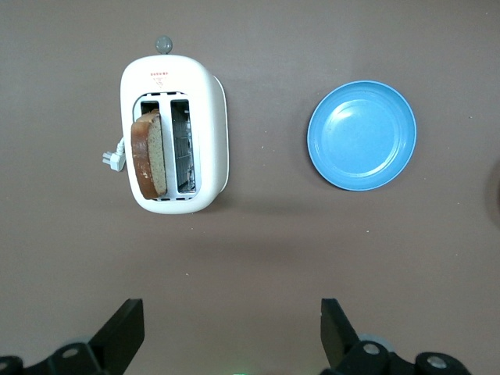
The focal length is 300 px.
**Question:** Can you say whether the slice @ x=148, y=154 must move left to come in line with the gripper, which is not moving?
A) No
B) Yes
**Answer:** A

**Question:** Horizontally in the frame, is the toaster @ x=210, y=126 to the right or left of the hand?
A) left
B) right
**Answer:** A

